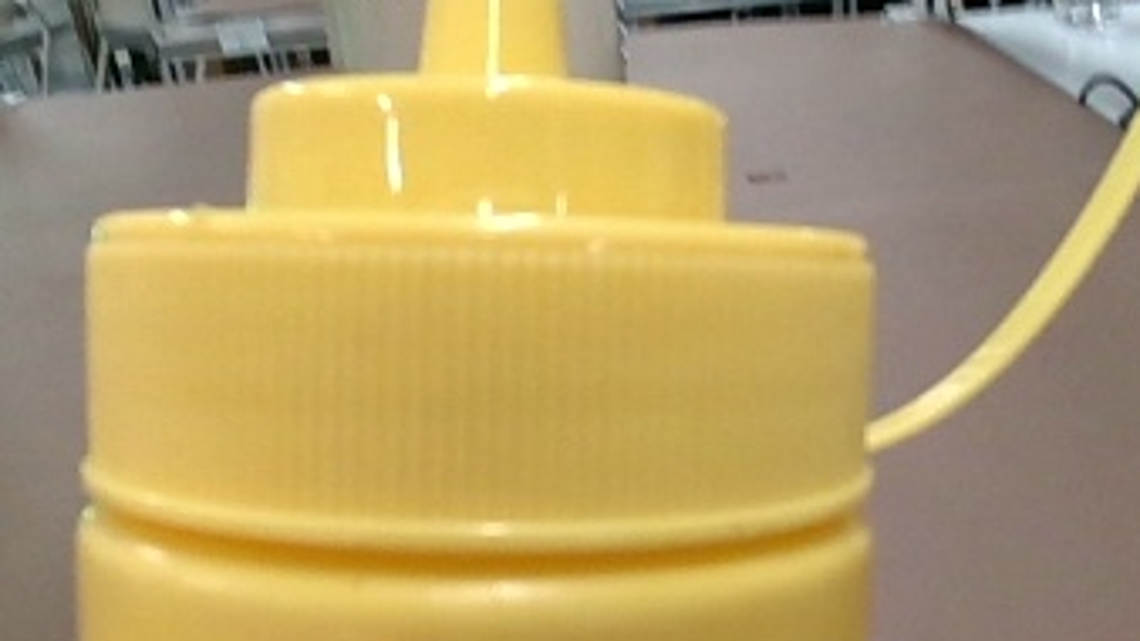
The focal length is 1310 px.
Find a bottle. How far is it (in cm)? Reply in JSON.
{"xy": [477, 544], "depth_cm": 7.3}
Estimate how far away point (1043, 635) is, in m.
0.435
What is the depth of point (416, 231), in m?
0.073
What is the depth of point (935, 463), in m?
0.550
